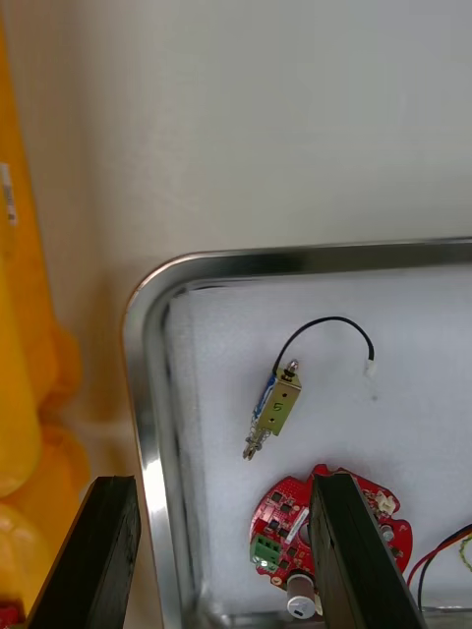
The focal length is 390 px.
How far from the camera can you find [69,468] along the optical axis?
20.1 centimetres

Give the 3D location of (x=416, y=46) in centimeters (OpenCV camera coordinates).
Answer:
(8.4, -11.4, 16.9)

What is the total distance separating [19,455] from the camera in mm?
143

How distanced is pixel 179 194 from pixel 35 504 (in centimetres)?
14.9

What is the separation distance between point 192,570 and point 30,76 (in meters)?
0.28

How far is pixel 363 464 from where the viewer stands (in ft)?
0.72

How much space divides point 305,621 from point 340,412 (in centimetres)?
14.9

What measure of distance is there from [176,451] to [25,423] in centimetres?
9.2

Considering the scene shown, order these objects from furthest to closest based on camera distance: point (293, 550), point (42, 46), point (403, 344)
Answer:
point (293, 550)
point (403, 344)
point (42, 46)

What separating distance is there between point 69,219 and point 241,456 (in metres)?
0.16

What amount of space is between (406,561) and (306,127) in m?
0.24

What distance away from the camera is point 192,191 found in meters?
0.18

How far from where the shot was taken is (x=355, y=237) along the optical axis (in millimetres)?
189

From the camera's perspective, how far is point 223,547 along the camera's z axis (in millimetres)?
234

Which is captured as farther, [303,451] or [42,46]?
[303,451]

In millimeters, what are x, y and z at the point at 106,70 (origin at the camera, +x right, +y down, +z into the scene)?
(-53, -105, 170)

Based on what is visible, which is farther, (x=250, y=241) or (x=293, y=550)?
(x=293, y=550)

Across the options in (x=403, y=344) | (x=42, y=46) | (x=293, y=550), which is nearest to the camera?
(x=42, y=46)

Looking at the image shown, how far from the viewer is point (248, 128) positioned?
0.18 meters

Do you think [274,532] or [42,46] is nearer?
[42,46]

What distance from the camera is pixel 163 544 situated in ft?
0.66

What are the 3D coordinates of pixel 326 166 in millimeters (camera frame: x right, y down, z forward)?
(47, -65, 181)

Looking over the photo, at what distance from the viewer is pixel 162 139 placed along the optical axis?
178 millimetres
